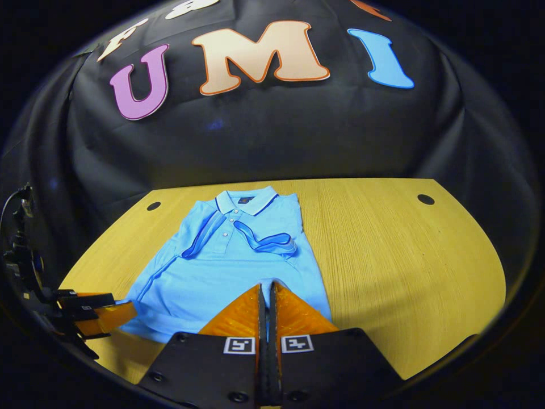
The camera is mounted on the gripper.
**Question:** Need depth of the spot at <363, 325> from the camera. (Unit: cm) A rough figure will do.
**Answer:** ~16 cm

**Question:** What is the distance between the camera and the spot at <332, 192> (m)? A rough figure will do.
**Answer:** ~0.46 m

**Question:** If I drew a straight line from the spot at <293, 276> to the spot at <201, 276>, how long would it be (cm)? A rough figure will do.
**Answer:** ~16 cm

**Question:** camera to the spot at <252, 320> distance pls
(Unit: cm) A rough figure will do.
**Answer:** ~8 cm

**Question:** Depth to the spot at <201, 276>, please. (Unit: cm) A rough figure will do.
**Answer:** ~27 cm

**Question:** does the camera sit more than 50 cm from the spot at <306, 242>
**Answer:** no

